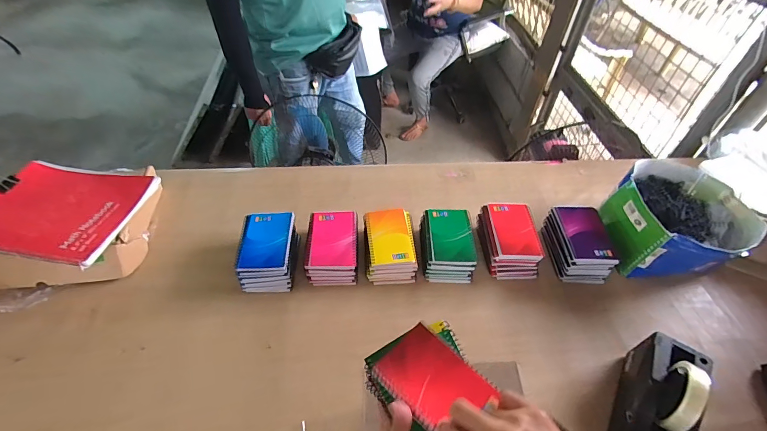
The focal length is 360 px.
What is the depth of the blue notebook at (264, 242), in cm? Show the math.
Endpoints: (264, 213), (264, 270)
Physical size: about 10.7 cm
Apparent size = 270 - 213 = 57 px
Depth = focal length * physical size / apparent size = 360 * 10.7 / 57 = 67.6 cm
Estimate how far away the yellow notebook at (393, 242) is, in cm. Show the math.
Endpoints: (385, 209), (393, 264)
Physical size: about 10.8 cm
Apparent size = sqrt((393 - 385)^2 + (264 - 209)^2) = 56 px
Depth = focal length * physical size / apparent size = 360 * 10.8 / 56 = 69.4 cm
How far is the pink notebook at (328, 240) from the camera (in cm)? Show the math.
Endpoints: (331, 211), (331, 269)
Physical size: about 11.1 cm
Apparent size = 269 - 211 = 58 px
Depth = focal length * physical size / apparent size = 360 * 11.1 / 58 = 68.9 cm
